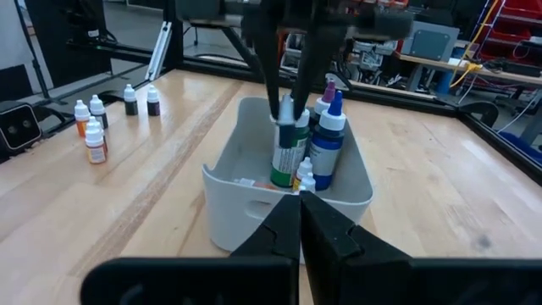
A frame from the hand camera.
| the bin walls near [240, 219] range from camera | 21.5 cm |
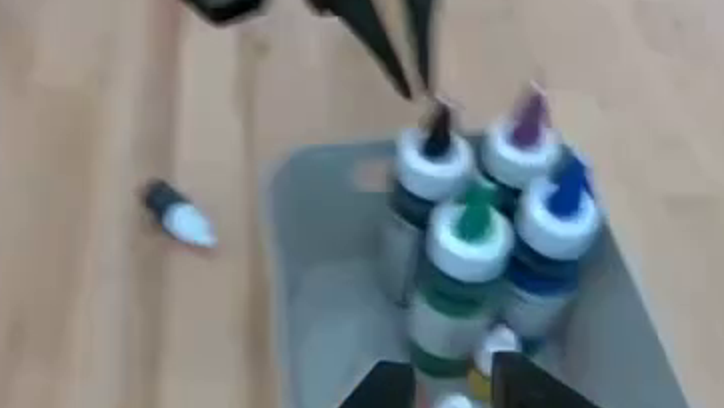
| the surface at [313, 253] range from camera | 32.8 cm |
